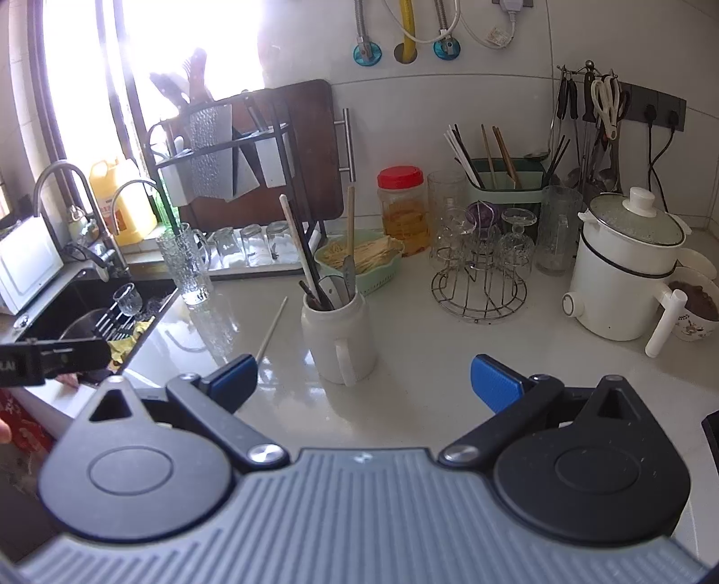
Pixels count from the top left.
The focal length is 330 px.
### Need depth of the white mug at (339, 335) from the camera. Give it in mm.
The camera sees the white mug at (339, 335) at a depth of 375 millimetres.

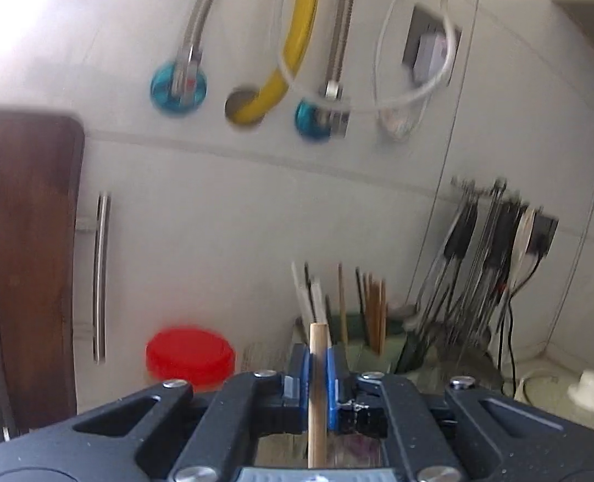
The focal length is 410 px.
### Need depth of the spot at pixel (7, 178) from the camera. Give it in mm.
The camera sees the spot at pixel (7, 178) at a depth of 302 millimetres.

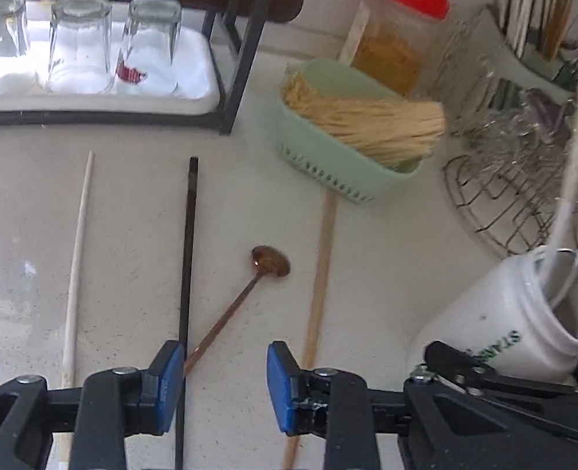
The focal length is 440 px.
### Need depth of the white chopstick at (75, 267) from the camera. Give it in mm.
The camera sees the white chopstick at (75, 267) at a depth of 272 millimetres.

